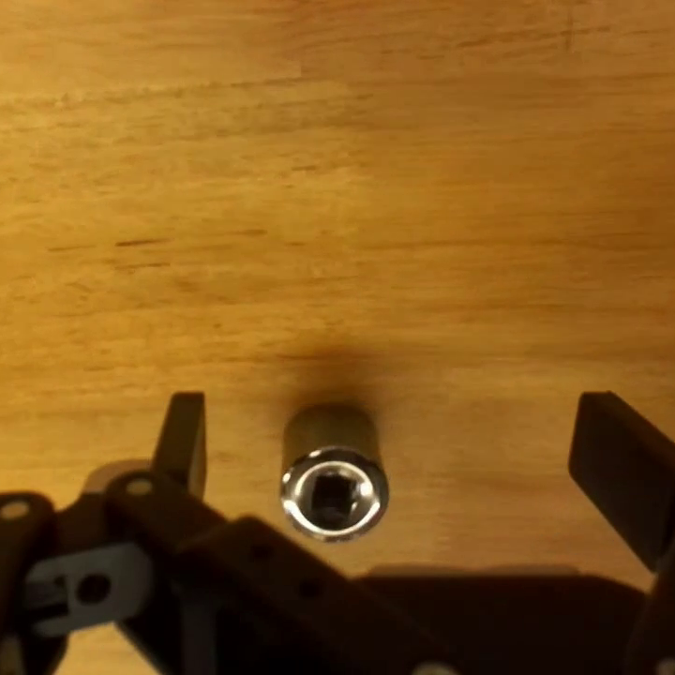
How wide should I open the fingers to get around the shiny cylindrical socket at pixel (333, 476)? No need to be exact. -> Roughly 1 in
Estimate the distance from the camera to the shiny cylindrical socket at pixel (333, 476). No need to be exact. -> Roughly 7 in
